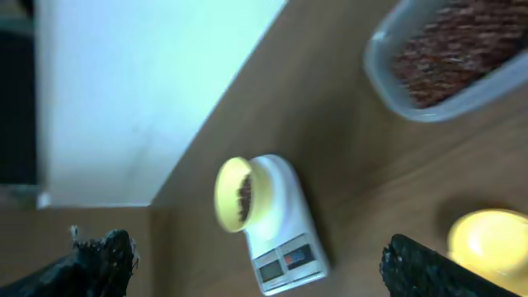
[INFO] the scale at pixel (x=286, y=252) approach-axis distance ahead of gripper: 9in
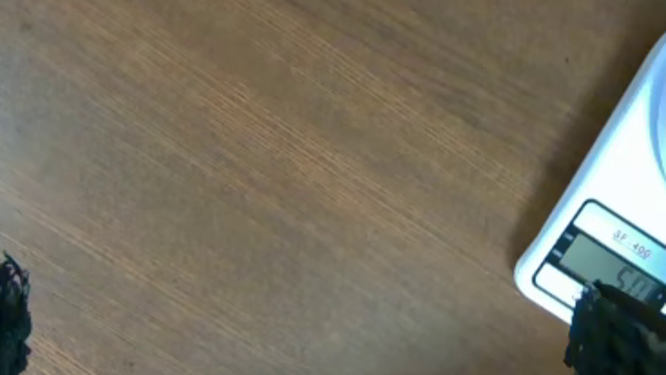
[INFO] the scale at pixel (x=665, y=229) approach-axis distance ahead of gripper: 7in
